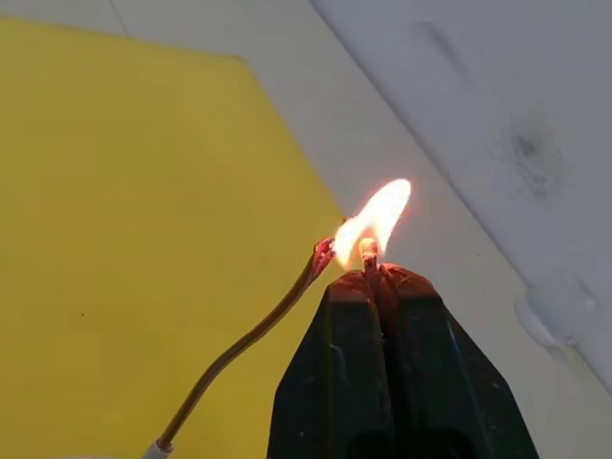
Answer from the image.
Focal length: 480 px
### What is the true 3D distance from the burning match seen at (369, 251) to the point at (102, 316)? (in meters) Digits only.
0.192

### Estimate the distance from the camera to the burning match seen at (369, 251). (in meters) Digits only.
0.104

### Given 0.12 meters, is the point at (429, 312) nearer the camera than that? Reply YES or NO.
YES

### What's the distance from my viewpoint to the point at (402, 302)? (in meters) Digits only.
0.076

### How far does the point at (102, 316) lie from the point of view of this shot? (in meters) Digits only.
0.250

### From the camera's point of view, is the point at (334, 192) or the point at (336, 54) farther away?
point at (336, 54)

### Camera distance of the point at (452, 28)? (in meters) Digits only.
0.635

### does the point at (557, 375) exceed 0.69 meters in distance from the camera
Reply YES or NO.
NO

